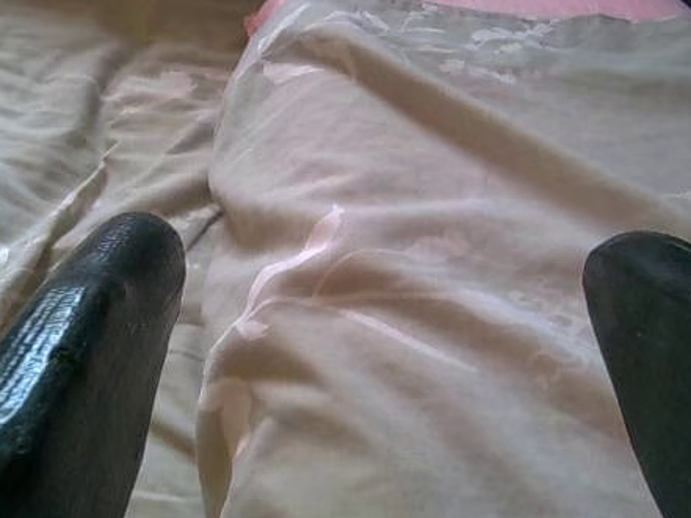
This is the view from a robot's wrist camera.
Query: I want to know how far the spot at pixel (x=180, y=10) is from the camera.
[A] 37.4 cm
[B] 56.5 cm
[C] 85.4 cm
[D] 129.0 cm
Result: [B] 56.5 cm
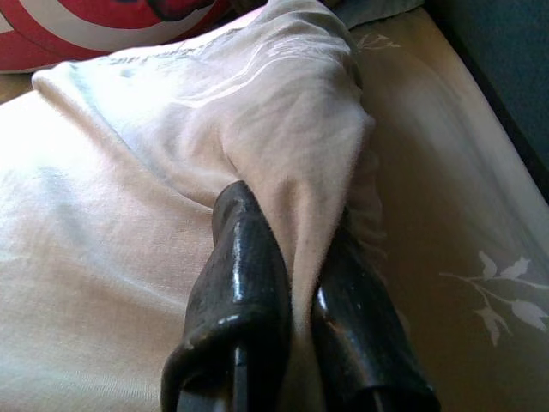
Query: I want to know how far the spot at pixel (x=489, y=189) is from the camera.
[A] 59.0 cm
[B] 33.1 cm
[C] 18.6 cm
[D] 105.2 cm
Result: [B] 33.1 cm
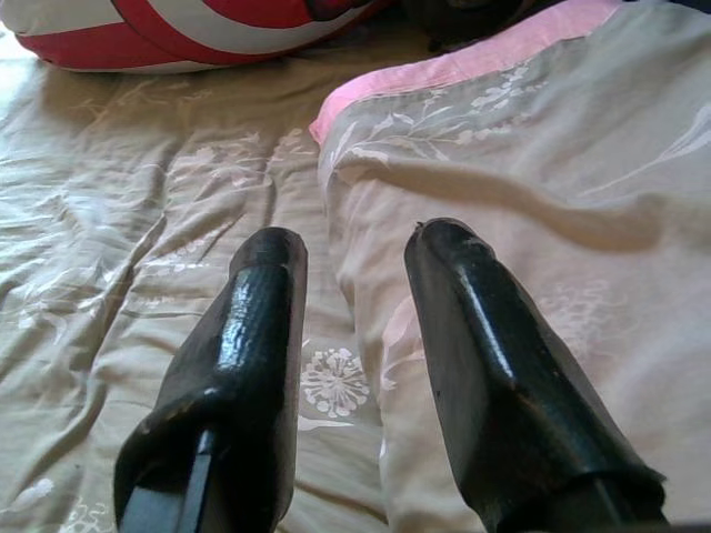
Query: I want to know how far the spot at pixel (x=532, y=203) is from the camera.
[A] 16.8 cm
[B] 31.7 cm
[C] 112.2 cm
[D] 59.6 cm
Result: [B] 31.7 cm
